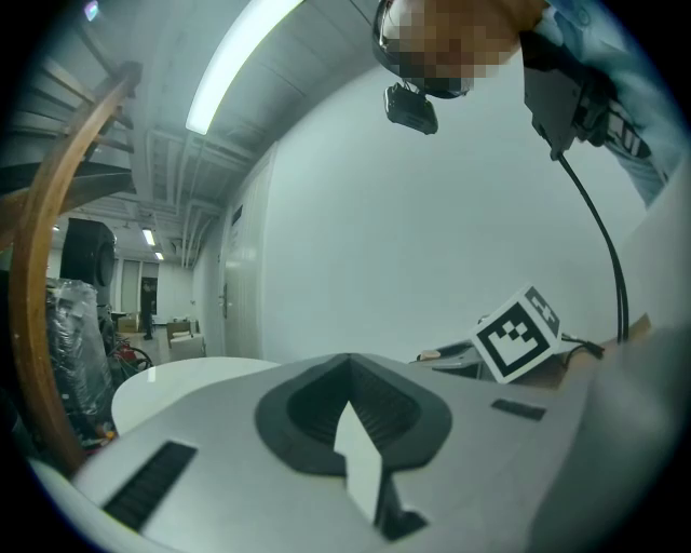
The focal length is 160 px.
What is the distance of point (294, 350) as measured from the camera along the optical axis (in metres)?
0.567

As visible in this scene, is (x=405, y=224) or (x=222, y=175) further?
(x=222, y=175)

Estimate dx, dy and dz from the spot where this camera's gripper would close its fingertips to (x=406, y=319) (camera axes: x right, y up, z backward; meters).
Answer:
(0.119, -0.043, -0.225)

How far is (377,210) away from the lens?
0.380 meters

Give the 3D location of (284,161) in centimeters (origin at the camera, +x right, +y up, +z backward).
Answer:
(-30.0, 53.9, -65.2)

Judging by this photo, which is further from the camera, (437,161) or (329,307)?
(329,307)

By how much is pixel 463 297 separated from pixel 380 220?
247 millimetres

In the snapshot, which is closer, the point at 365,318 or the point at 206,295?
the point at 365,318

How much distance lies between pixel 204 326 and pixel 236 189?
6.559 feet

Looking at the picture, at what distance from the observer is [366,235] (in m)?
0.397

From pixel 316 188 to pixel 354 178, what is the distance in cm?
15.4

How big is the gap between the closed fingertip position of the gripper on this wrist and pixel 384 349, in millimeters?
291

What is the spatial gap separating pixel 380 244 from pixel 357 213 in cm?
11.1

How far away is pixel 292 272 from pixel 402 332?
42.2 cm

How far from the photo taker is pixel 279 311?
2.051ft

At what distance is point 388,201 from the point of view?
36.3 centimetres

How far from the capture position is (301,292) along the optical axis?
0.540 meters

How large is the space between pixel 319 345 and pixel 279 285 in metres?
0.291

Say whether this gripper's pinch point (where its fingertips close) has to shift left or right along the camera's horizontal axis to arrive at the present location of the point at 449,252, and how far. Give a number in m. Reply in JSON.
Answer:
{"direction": "right", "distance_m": 0.190}

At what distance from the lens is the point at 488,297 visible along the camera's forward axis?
0.796ft

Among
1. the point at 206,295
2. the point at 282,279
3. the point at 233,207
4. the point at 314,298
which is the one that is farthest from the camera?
the point at 206,295

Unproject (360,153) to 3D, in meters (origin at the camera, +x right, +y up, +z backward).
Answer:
(0.035, 0.351, -0.408)

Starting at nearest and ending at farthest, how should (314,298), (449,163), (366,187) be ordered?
(449,163) < (366,187) < (314,298)

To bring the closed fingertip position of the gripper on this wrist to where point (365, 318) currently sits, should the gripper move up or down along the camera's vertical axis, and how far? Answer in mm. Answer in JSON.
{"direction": "down", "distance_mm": 54}

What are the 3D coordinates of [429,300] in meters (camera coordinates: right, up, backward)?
(0.165, -0.053, -0.309)

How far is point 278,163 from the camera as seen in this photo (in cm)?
68.7

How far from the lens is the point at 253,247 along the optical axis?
788mm
